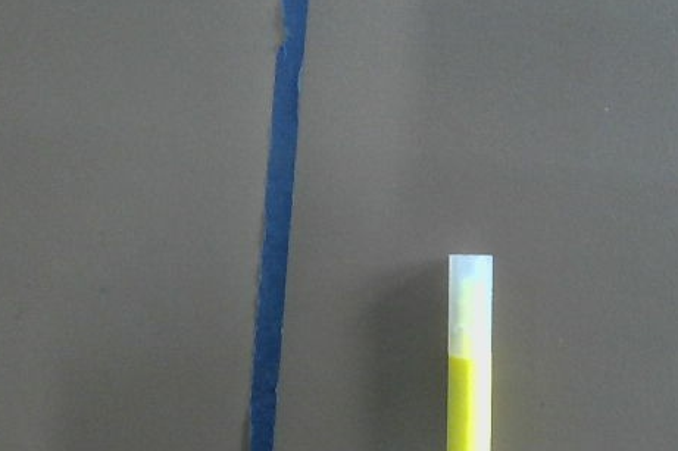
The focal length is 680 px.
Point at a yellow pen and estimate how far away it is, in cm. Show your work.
Position in the image: (468, 271)
Endpoints: (448, 435), (490, 436)
Span in the image = √((490 - 448)² + (436 - 435)²) = 42 px
Actual span ≈ 1.5 cm
Distance from the camera = focal length · actual span / span in the image = 680 · 1.5 / 42 = 24.3 cm
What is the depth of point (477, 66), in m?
0.246
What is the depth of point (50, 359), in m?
0.249
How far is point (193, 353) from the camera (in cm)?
24.9
